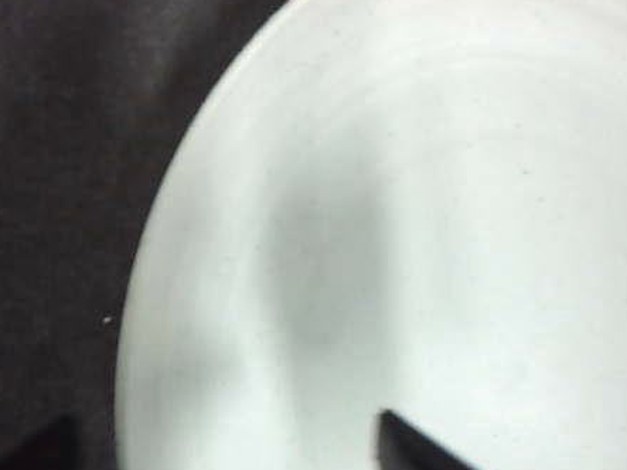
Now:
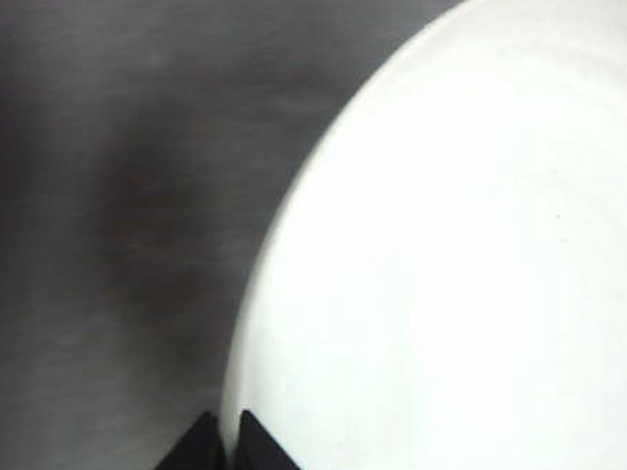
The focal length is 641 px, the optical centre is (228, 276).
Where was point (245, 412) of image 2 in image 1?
on the gripper
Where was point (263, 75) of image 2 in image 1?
out of view
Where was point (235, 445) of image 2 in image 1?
on the gripper
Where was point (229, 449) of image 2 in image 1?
on the gripper
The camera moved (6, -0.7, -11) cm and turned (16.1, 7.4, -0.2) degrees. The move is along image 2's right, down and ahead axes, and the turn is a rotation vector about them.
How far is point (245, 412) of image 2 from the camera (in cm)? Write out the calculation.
In image 1: it moves with the camera, so can't triangulate
Estimated depth ≈ 11.9 cm
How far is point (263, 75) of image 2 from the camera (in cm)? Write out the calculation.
In image 1: out of view, so can't triangulate
Estimated depth ≈ 32.8 cm
